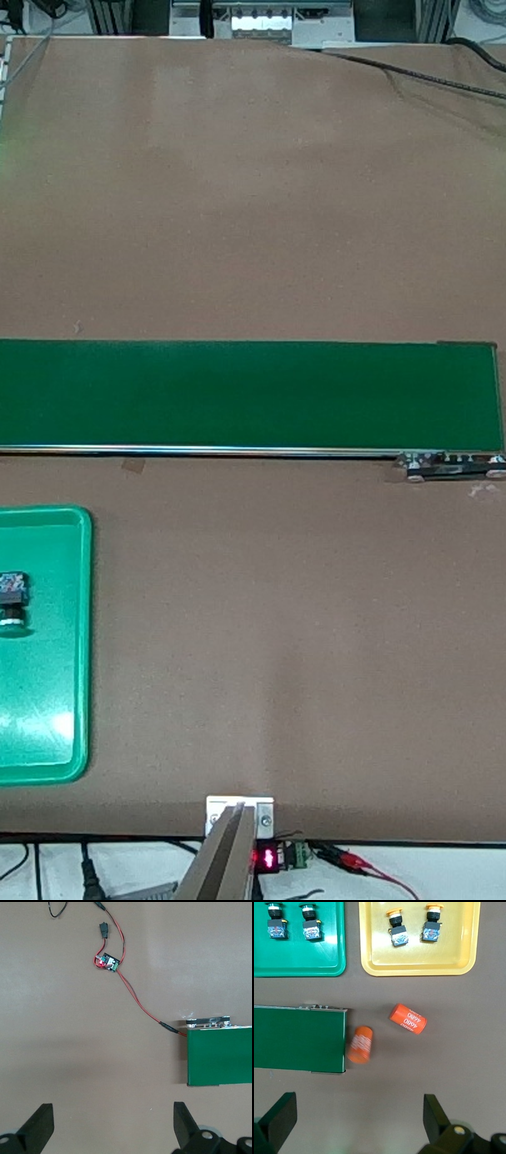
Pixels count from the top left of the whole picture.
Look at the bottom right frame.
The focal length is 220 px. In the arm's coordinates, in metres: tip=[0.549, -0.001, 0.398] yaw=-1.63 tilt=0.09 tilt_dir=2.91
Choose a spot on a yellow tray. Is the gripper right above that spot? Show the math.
Yellow tray: pixel (419, 960)
Where the gripper would land: (372, 1012)
Offset right in the picture: about 0.117 m
Offset up in the picture: about 0.125 m
Picture right, in the arm's axes = (cos(yaw), sin(yaw)) = (cos(-1.63), sin(-1.63)) = (-0.059, -0.998)
Picture up, in the arm's axes = (-sin(yaw), cos(yaw)) = (0.998, -0.059)
Move = offset right * picture right + offset up * picture up = 0.117 * (-0.059, -0.998) + 0.125 * (0.998, -0.059) = (0.118, -0.124) m
Goal = tip + move = (0.549, -0.001) + (0.118, -0.124) = (0.667, -0.125) m
Distance to move = sqrt(0.118^2 + (-0.124)^2) = 0.171 m
Lined up (within 0.02 m)? 0.171 >= 0.02, so no
